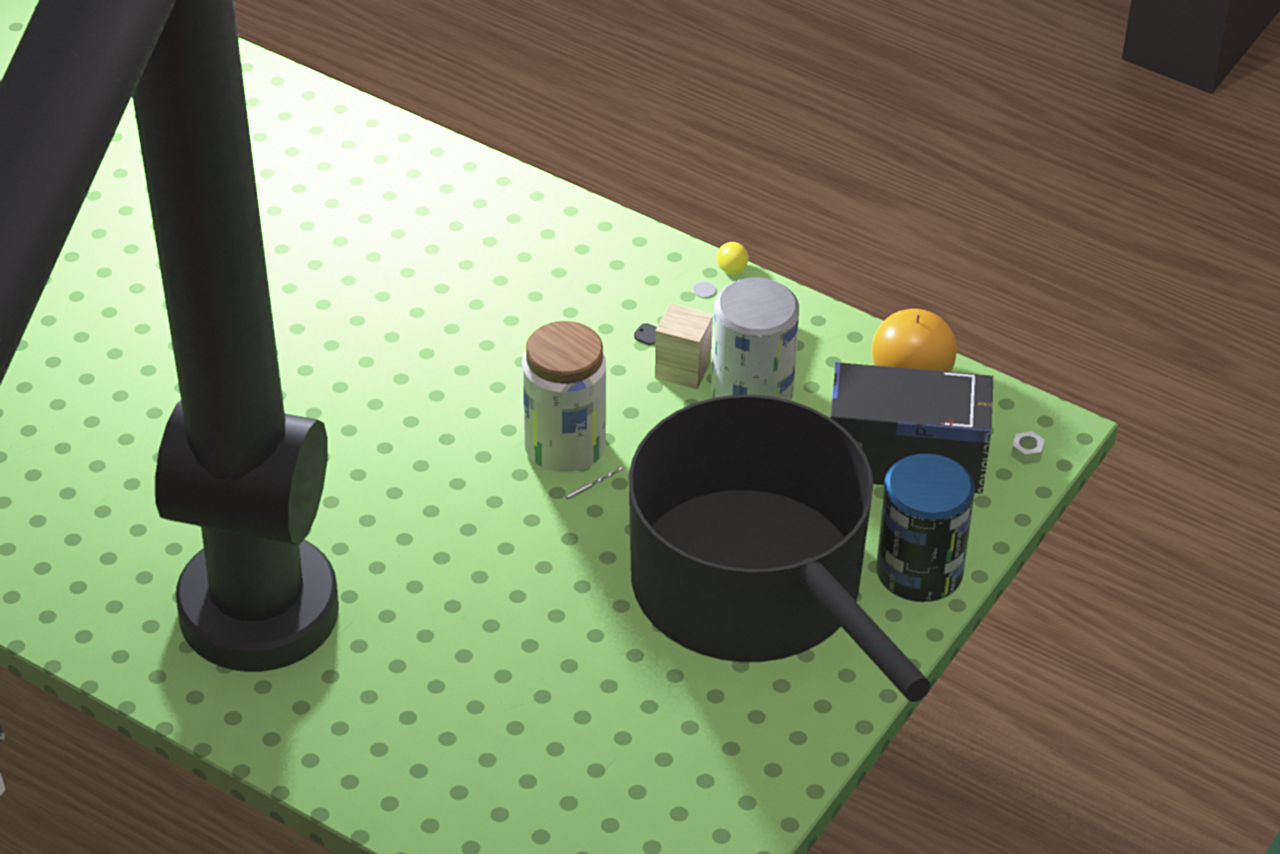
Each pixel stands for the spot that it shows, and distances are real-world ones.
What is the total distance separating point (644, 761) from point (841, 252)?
59.17 inches

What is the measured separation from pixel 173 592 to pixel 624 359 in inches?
18.58

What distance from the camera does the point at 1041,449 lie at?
2622 mm

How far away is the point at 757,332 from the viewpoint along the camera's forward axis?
8.480ft

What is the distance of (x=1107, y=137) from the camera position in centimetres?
395.7

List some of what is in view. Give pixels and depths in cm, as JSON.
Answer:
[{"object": "can", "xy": [924, 527], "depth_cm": 244.4}, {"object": "nut", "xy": [1027, 442], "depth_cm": 264.0}]

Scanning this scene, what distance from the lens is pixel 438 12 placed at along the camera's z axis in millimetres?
4125

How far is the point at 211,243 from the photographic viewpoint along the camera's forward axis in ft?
7.006

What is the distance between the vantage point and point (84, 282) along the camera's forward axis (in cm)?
277.6

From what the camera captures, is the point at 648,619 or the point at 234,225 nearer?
the point at 234,225

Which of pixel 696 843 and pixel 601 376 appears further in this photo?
pixel 601 376

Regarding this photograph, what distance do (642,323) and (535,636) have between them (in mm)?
384

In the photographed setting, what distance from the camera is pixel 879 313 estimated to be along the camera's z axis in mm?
3714

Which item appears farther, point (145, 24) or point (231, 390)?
point (231, 390)

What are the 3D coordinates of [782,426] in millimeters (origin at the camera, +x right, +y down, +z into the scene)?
(120, 0, 2536)

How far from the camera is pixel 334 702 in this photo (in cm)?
243.0

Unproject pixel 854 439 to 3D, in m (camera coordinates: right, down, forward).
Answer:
(0.178, 0.010, 2.486)

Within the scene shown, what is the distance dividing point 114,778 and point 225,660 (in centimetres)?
80.4
